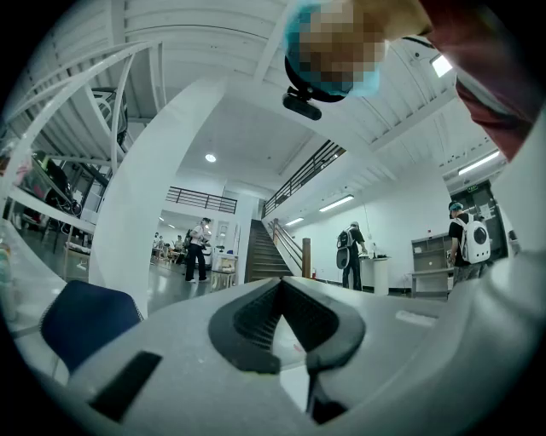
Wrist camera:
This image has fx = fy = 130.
the staircase at (269,251) vs the spot at pixel (200,108) nearer camera:
the spot at pixel (200,108)
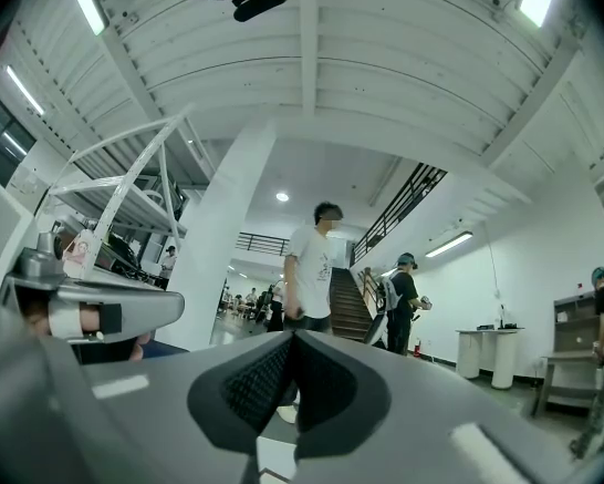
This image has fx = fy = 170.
the spot at pixel (245,164) vs the white column at (215,250) nearer camera:
the white column at (215,250)
